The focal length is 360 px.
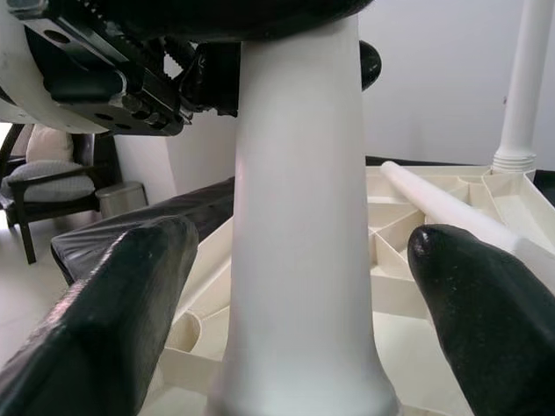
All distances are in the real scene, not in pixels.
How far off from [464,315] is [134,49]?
110mm

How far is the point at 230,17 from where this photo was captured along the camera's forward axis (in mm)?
81

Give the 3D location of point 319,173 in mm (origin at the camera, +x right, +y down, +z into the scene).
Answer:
(11, -9, 95)

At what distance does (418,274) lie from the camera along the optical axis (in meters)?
0.097

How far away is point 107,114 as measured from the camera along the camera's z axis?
0.374 feet

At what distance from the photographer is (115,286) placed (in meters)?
0.062

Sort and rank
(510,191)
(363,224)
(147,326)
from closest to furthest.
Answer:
(147,326) → (363,224) → (510,191)

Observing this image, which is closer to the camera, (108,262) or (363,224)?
(108,262)

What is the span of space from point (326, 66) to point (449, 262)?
0.059 metres

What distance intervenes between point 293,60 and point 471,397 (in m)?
0.088

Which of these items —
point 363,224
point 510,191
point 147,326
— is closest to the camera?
point 147,326

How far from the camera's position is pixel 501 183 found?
1.615 feet

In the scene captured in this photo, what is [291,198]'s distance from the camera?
0.094 meters

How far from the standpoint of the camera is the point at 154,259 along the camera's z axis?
7.4 centimetres

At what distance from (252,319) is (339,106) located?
61mm

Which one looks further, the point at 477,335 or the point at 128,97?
the point at 128,97

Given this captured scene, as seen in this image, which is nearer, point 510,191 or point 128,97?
point 128,97

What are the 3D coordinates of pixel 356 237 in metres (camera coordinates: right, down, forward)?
(0.021, 0.008, 0.096)

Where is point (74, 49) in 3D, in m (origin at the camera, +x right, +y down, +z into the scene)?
(-0.057, -0.044, 0.098)

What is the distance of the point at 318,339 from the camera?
0.086 metres

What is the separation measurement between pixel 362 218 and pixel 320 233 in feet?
0.050

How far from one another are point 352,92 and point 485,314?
6.5cm

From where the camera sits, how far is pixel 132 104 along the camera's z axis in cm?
11.1
